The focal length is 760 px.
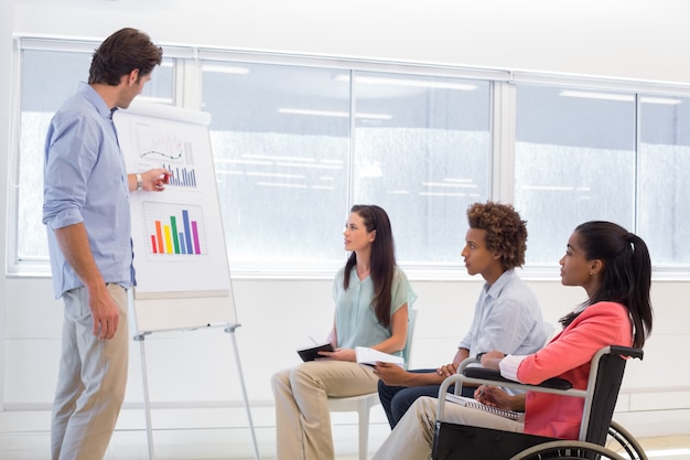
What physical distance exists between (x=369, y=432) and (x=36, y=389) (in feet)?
5.82

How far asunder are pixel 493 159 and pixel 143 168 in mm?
2203

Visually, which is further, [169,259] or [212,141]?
[212,141]

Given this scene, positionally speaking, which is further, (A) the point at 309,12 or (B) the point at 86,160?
(A) the point at 309,12

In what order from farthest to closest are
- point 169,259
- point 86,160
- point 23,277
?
1. point 23,277
2. point 169,259
3. point 86,160

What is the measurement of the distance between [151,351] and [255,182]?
3.49ft

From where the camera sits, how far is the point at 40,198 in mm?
3947

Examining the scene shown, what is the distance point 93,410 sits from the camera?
7.70ft

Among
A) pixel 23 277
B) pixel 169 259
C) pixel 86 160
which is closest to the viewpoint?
pixel 86 160

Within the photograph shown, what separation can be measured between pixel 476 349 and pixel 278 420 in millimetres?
997

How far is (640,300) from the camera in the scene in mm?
2184

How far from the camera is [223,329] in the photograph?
398 cm

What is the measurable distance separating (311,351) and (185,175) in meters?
0.94

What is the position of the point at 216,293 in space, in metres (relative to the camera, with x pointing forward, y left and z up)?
(3.31, 0.56, -0.28)

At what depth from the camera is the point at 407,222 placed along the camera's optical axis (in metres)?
4.43

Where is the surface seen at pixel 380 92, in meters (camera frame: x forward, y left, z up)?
(4.38, -0.21, 0.79)

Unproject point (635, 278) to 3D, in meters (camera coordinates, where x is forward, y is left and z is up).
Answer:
(2.20, -0.84, -0.14)

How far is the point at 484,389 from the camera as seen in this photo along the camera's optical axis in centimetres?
251

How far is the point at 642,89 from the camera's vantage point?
4.77 m

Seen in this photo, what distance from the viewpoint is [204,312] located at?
3.23m

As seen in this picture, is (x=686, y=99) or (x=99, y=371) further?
(x=686, y=99)

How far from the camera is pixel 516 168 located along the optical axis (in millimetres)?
4609

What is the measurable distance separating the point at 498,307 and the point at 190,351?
6.29ft
